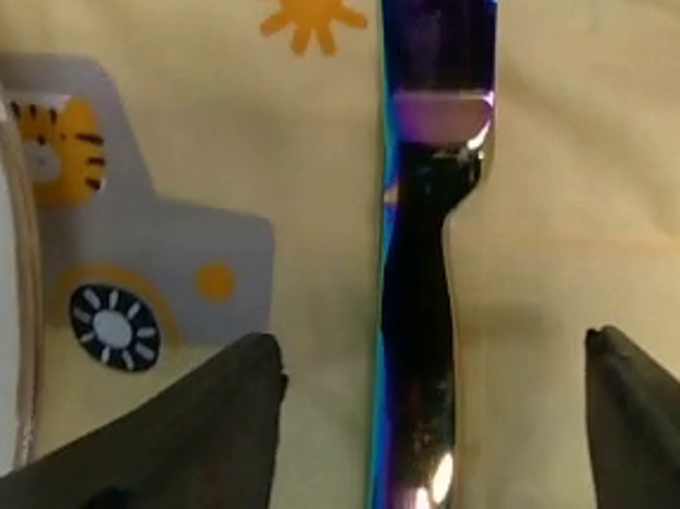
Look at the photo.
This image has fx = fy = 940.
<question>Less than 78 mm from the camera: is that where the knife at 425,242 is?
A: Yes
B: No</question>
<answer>B: No</answer>
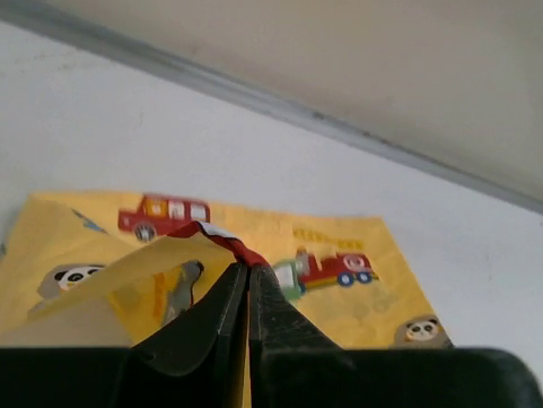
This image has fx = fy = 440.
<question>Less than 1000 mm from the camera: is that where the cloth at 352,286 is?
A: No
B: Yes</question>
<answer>B: Yes</answer>
